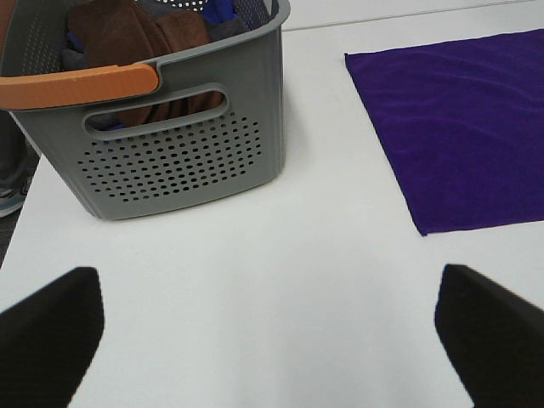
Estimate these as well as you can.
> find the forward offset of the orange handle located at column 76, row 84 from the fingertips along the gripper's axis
21.5 cm forward.
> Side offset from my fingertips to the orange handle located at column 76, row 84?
Maybe 13.8 cm to the left.
